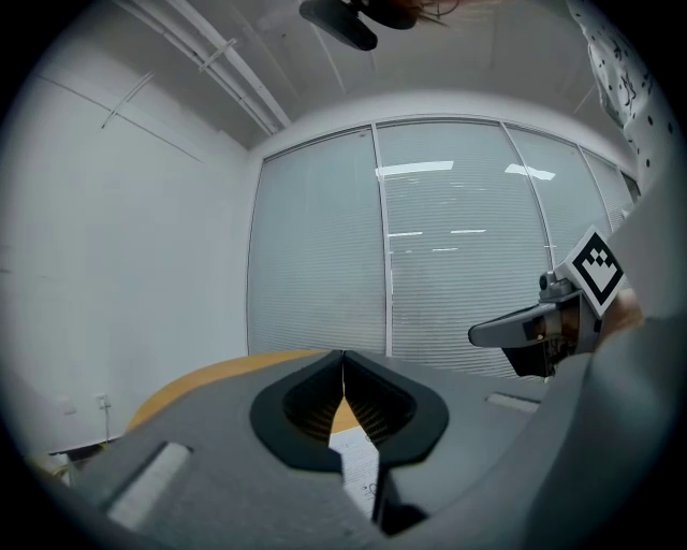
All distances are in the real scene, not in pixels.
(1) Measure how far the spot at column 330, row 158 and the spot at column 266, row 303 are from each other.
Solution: My estimate is 123.3 cm.
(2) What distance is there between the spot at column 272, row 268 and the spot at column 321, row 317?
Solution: It comes to 53.5 cm.
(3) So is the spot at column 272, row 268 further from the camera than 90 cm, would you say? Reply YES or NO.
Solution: YES
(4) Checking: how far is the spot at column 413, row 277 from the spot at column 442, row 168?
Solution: Approximately 76.6 cm.
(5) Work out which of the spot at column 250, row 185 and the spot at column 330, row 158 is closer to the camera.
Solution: Closer: the spot at column 330, row 158
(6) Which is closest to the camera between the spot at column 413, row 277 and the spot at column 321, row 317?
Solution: The spot at column 413, row 277, it seems.
